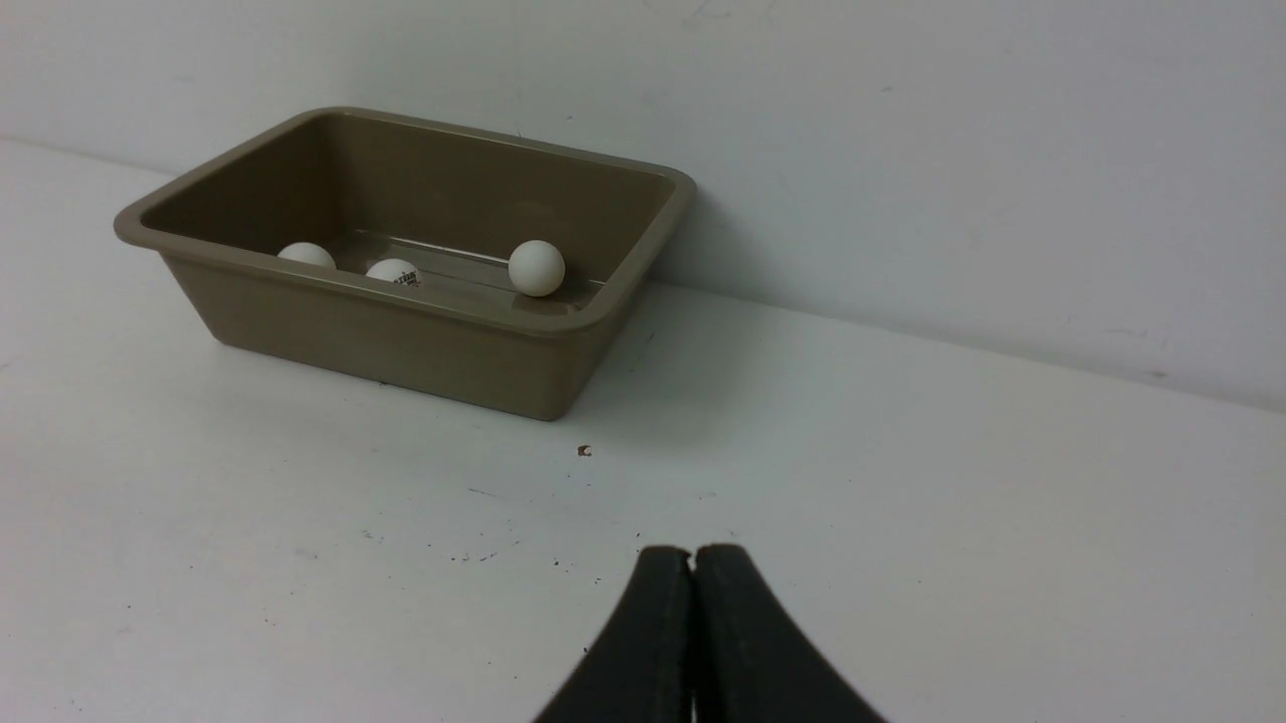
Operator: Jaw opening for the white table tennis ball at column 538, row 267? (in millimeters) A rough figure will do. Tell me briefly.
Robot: That'd be about 40 mm.
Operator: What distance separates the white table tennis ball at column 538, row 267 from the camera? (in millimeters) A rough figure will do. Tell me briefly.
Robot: Maybe 640 mm.
